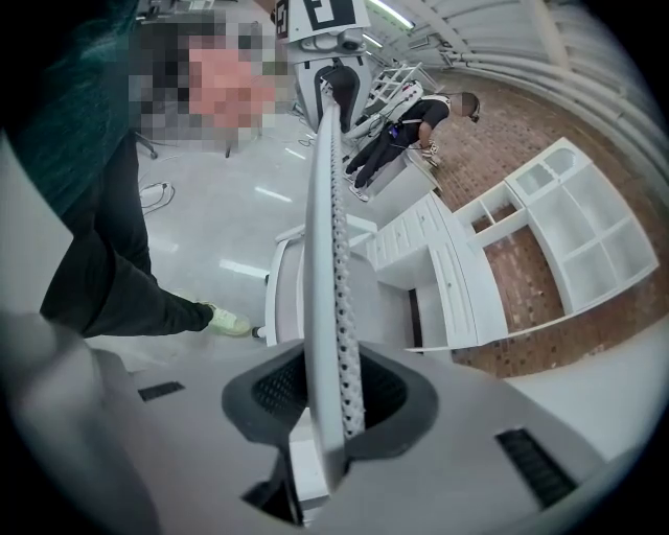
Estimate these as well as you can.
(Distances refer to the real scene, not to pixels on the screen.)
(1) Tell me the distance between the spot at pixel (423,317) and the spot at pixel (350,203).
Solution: Looks like 139.0 cm.
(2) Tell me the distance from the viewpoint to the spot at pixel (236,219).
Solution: Its depth is about 91.3 cm.
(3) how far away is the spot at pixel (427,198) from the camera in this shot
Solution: Maybe 97.2 cm.
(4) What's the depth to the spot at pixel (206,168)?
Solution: 89.5 cm.
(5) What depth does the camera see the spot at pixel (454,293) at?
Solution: The depth is 66.9 cm.
